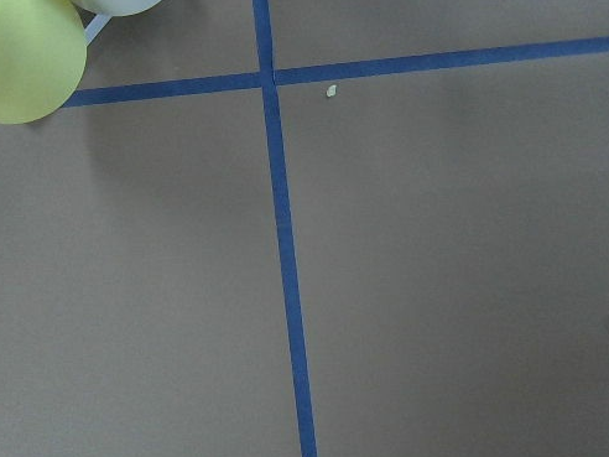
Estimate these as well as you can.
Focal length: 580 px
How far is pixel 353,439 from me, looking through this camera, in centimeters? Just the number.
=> 36.9
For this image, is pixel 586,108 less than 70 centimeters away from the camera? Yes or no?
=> yes
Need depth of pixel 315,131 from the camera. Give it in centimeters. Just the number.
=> 36.5
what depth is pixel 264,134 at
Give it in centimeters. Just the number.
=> 36.3
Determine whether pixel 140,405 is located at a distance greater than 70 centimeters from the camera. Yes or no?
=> no
